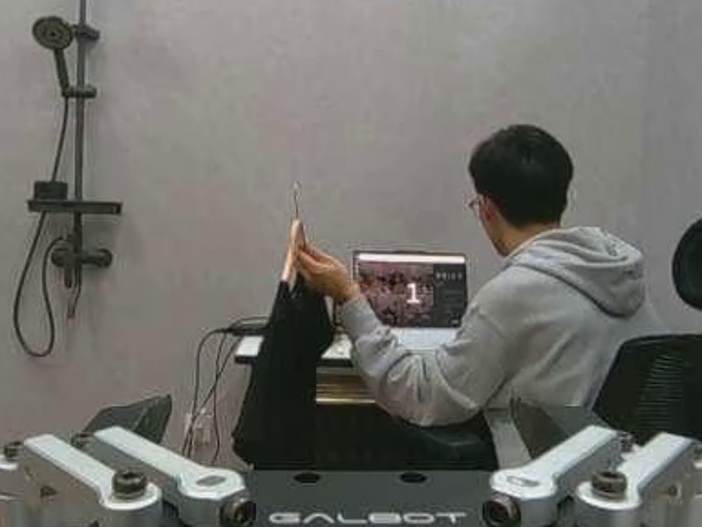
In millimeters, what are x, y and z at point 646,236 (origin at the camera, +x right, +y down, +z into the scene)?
(925, -85, 2300)

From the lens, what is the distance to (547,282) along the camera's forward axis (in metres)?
1.249

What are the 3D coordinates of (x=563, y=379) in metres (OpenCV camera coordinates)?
(0.356, 0.195, 1.230)

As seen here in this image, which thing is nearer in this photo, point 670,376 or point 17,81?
point 670,376

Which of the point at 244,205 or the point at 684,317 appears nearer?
the point at 684,317

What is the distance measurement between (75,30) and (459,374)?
1624 mm

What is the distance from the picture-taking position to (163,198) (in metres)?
2.280

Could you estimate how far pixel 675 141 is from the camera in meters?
2.132

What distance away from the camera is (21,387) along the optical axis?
90.32 inches

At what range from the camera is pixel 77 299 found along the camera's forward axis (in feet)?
7.518

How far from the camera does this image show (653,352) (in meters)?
1.034

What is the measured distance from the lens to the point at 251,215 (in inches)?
90.50

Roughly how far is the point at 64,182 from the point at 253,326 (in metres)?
0.758

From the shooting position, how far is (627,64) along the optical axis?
91.65 inches

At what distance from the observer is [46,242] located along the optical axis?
2265 millimetres

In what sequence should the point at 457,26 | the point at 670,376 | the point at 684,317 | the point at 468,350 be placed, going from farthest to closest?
the point at 457,26
the point at 684,317
the point at 468,350
the point at 670,376

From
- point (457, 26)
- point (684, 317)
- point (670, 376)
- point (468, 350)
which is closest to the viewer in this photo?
point (670, 376)

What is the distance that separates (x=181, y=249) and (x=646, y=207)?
1.483 metres

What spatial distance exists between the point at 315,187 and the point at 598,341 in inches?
49.41

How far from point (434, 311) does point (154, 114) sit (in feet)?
3.547

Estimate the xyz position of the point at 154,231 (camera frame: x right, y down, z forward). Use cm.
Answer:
(-63.7, -10.4, 228.5)

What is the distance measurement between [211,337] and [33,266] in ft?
2.042
